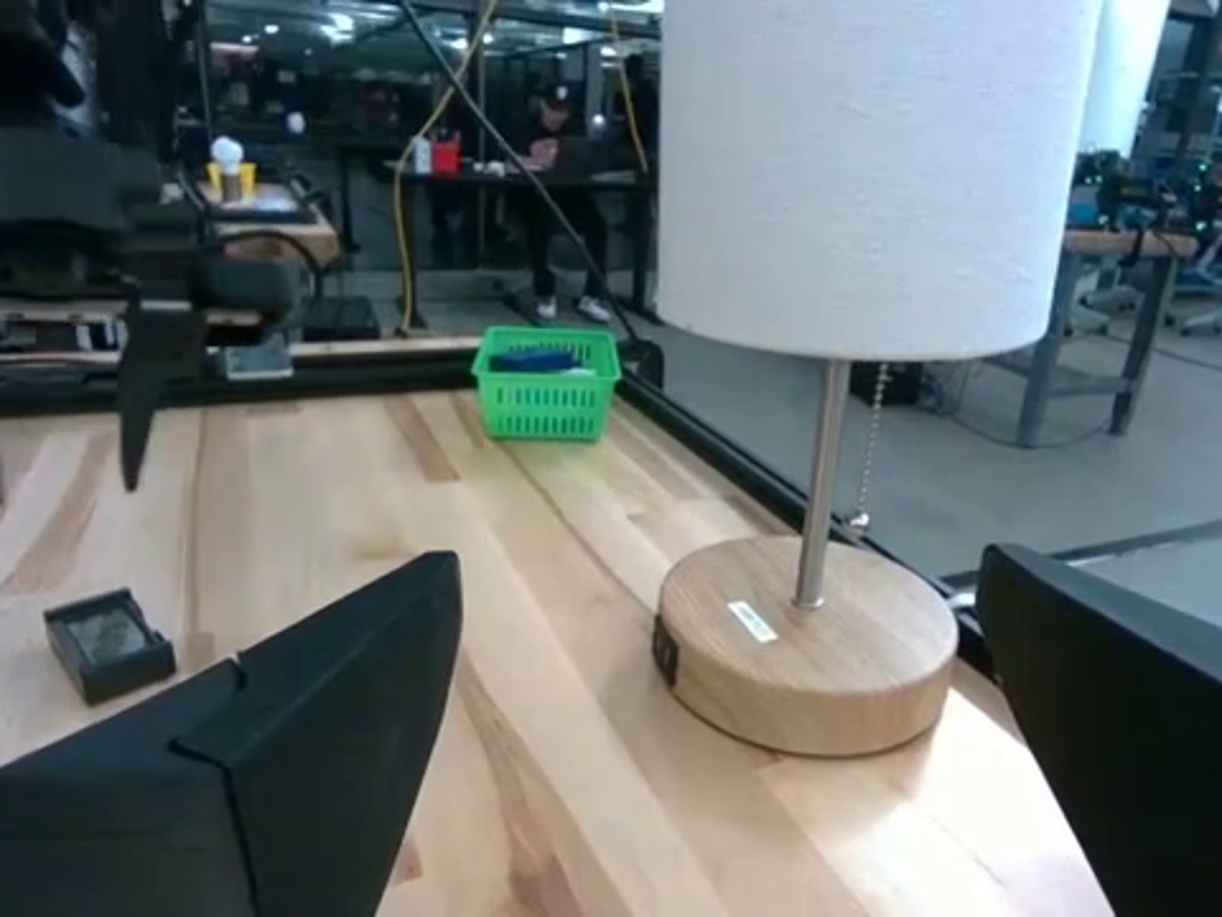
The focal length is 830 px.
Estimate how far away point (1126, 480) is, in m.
3.027
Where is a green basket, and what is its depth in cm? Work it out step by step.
Location: (540, 406)
Opposite edges: (476, 380), (611, 387)
Size in the image = √((611 − 476)² + (387 − 380)²) = 135 px
True size ≈ 10.3 cm
Distance = focal length × true size ÷ size in the image = 830 × 10.3 ÷ 135 = 63.3 cm
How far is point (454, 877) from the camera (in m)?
0.278
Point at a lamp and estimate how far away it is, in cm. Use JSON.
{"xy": [874, 118], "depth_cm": 25.0}
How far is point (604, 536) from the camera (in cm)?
51.4
